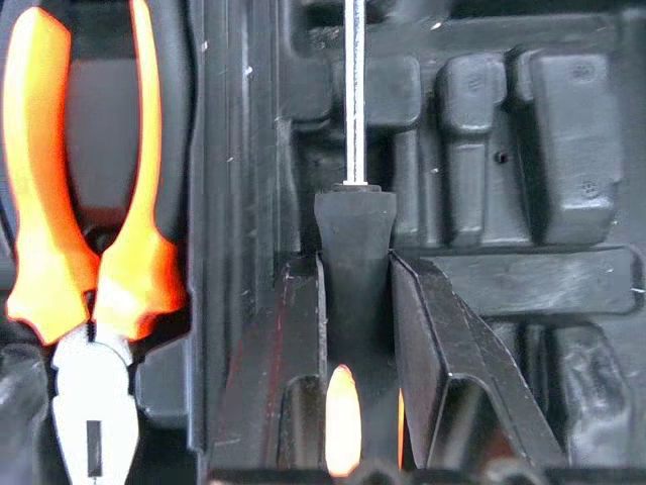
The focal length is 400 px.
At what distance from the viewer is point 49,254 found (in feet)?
0.35

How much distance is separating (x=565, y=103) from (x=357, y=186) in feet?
0.22

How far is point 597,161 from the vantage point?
0.10 meters

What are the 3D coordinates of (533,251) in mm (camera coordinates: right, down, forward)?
(58, 2, 108)

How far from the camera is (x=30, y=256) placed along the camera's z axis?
0.11m

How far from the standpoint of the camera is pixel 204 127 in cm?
10.4

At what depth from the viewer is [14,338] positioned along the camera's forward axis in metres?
0.11

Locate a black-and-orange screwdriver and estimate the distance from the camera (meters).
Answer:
(353,243), 0.086 meters

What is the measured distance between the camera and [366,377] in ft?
0.29

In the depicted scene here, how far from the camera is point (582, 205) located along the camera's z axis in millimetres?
103

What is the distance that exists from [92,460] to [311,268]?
0.08 metres

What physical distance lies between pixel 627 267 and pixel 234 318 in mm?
107

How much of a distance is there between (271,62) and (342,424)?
3.64 inches

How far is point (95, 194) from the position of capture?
0.11 metres

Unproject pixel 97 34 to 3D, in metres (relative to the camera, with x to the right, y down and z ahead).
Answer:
(-0.066, -0.061, 0.115)
